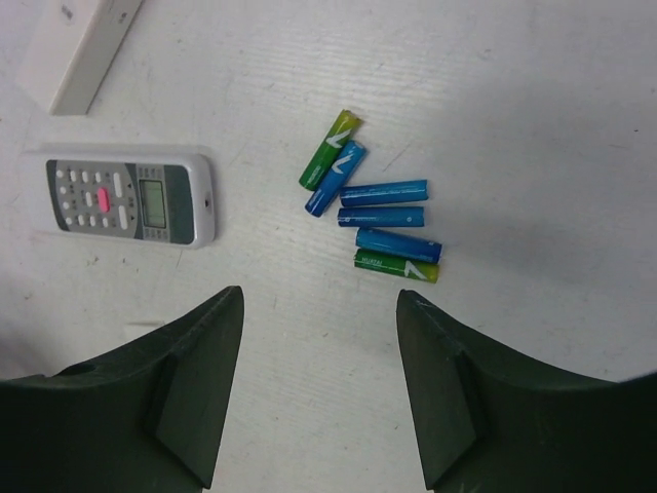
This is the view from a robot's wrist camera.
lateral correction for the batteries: right
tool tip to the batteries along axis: 60 mm
